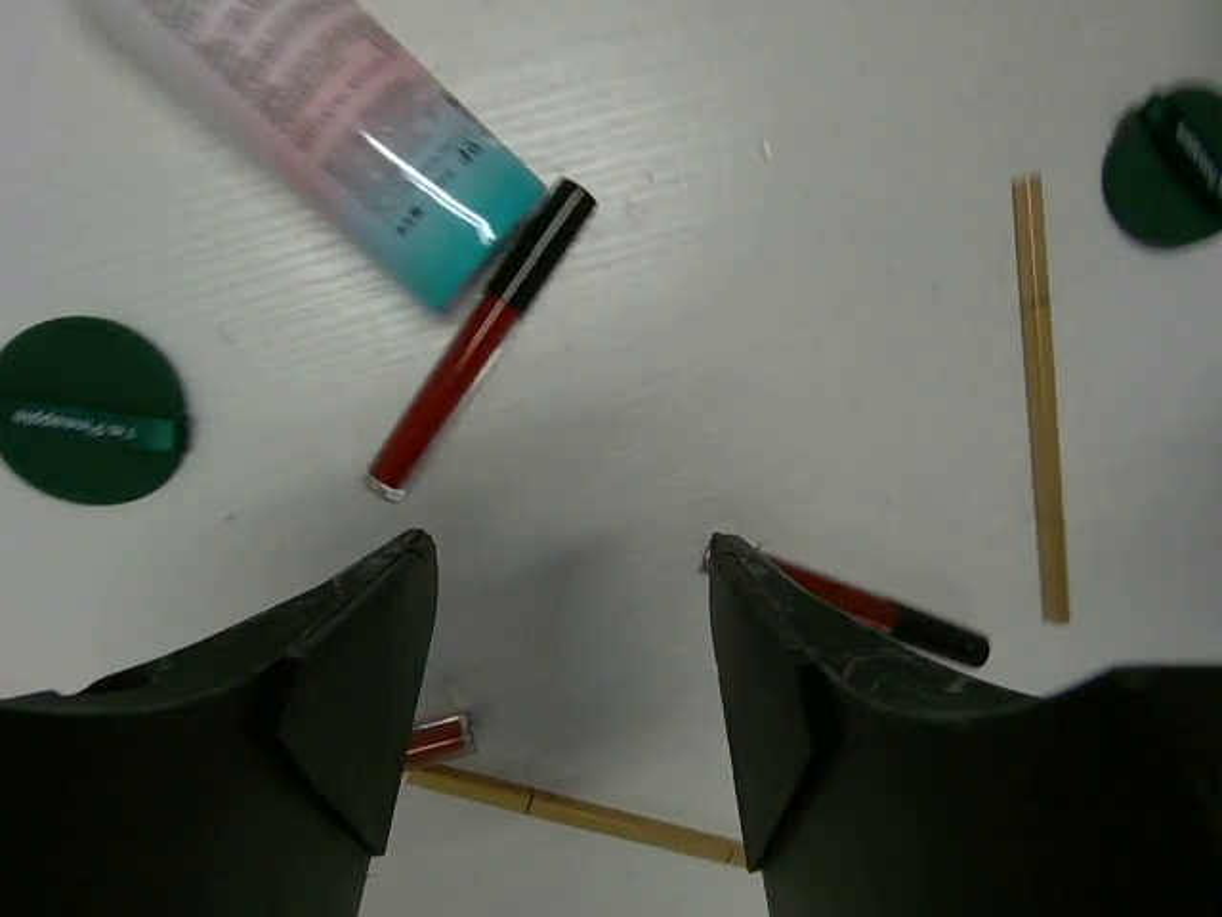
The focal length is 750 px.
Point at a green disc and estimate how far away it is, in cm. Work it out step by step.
Pixel: (96, 428)
Opposite edges: (95, 319), (95, 505)
Apparent size = 505 - 319 = 186 px
Real size ~ 5.2 cm
Distance = focal length * real size / apparent size = 750 * 5.2 / 186 = 21.0 cm
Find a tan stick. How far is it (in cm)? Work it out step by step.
Pixel: (1028, 190)
Opposite edges: (1027, 176), (1056, 622)
Apparent size = sqrt((1056 - 1027)**2 + (622 - 176)**2) = 447 px
Real size ~ 15.4 cm
Distance = focal length * real size / apparent size = 750 * 15.4 / 447 = 25.8 cm
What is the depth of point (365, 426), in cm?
22.0
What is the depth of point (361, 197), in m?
0.174
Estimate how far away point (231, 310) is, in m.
0.209
